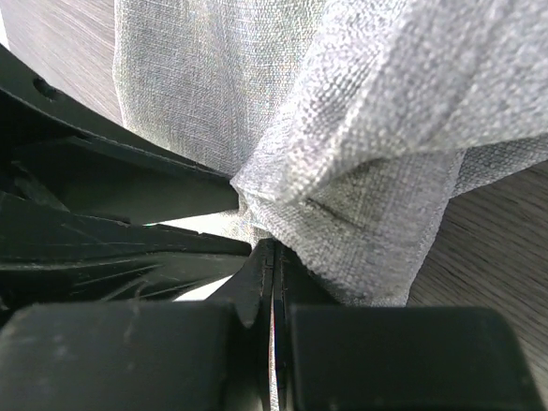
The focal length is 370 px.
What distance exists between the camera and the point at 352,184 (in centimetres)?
9.4

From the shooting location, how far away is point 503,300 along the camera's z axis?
0.095 m

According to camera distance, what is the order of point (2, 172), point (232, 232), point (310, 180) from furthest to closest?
point (232, 232), point (2, 172), point (310, 180)

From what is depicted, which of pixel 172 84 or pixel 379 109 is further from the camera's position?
pixel 172 84

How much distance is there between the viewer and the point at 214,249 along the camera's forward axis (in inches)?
5.15

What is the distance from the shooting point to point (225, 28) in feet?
0.450

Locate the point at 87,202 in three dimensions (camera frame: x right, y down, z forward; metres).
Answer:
(-0.071, -0.001, 0.140)

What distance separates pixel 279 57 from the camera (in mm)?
125

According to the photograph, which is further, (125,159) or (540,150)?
(125,159)

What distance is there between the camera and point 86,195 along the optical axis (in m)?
0.137

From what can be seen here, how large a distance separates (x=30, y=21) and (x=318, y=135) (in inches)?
16.75

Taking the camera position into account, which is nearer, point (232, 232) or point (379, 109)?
point (379, 109)

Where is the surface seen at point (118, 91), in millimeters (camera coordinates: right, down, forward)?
(-83, -61, 196)

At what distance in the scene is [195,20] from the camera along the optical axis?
0.147 m

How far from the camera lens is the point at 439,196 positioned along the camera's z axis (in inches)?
3.56

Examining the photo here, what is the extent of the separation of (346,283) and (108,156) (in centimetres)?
8.7

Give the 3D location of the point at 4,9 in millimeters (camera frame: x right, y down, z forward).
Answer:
(-330, -240, 454)

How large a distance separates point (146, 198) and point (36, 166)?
0.039 meters

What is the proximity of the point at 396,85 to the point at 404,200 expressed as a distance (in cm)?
3.0

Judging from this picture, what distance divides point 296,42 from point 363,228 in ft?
0.215

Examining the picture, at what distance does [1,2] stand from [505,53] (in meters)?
0.580

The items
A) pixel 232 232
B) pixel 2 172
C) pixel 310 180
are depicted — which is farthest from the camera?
pixel 232 232

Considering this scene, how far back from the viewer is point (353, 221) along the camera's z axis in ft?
0.320
